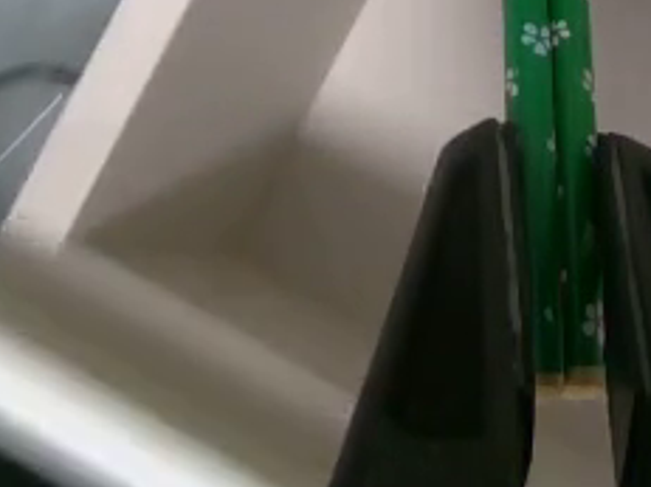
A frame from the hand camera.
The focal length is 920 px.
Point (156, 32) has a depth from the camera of 0.271 metres.
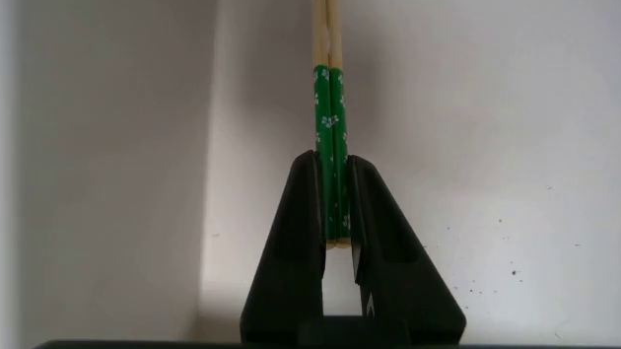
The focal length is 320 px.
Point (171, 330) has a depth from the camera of 0.207 metres.
